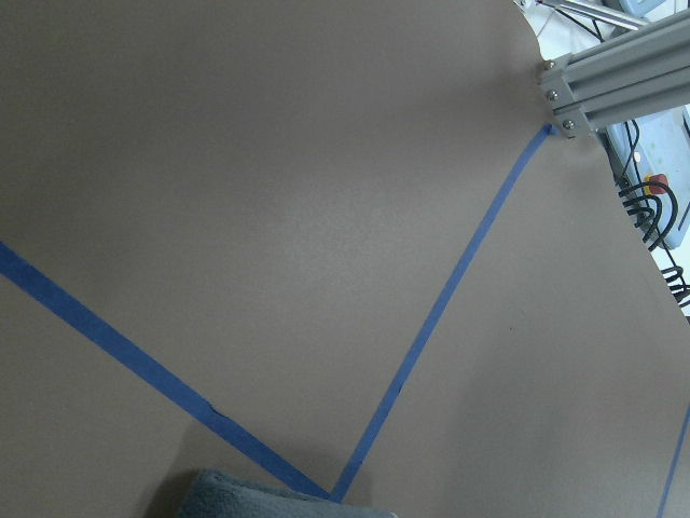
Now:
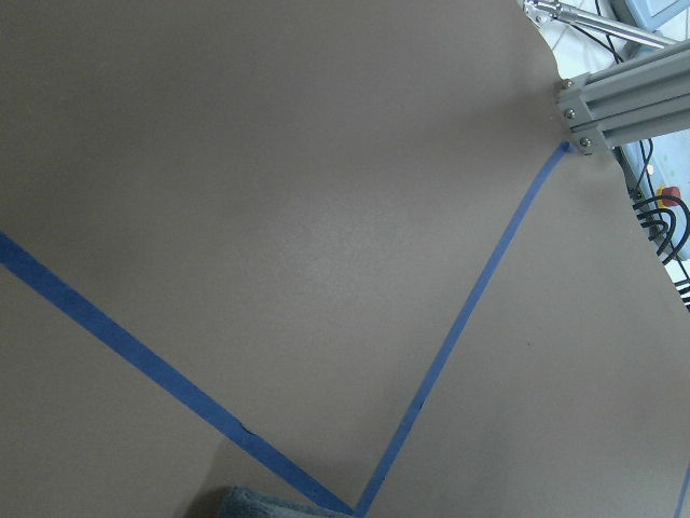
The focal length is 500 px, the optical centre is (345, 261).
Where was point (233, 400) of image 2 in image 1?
[202, 382]
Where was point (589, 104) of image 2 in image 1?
[571, 84]
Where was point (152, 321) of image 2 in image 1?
[116, 299]
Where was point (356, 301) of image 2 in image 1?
[331, 282]
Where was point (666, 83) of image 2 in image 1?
[648, 62]
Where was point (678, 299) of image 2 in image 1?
[665, 287]
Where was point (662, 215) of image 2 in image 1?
[649, 202]
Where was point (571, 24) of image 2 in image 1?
[557, 8]
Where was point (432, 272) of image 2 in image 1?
[411, 254]
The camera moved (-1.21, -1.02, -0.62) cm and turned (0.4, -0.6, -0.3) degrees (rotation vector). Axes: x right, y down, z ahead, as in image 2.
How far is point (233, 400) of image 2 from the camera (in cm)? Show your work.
In image 1: (202, 382)
Lens distortion: small
With the camera's turn undone = (202, 382) rotated by (-0.4, 0.6, 0.3) degrees = (207, 385)
Shift in x = 207 - 233 = -26 px
Pixels from centre = 207 - 345 = -138 px
Depth = (focal length * move right - pixels from centre * move ahead) / shift = (500 * (-1.21) - (-138) * (-0.62)) / (-26) = (-605 - 85.56) / (-26) = -690.56 / (-26) = 26.6 cm
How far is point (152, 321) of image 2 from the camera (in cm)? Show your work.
In image 1: (116, 299)
Lens distortion: small
With the camera's turn undone = (116, 299) rotated by (-0.4, 0.6, 0.3) degrees = (122, 301)
Shift in x = 122 - 152 = -30 px
Pixels from centre = 122 - 345 = -223 px
Depth = (focal length * move right - pixels from centre * move ahead) / shift = (500 * (-1.21) - (-223) * (-0.62)) / (-30) = (-605 - 138.26) / (-30) = -743.26 / (-30) = 24.8 cm
